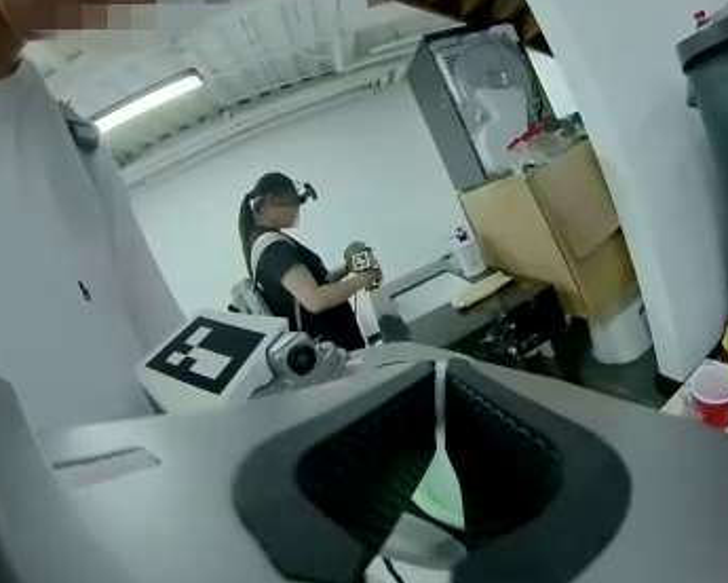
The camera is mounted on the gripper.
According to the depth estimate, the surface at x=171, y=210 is 3.42 metres from the camera.
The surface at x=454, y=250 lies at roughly 1.23 metres from the camera.
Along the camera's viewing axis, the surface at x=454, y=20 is 1.74 metres out.
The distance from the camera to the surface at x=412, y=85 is 1.69 metres.
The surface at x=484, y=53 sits 1.24 metres from the camera.
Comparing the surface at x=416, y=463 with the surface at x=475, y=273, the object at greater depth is the surface at x=475, y=273.
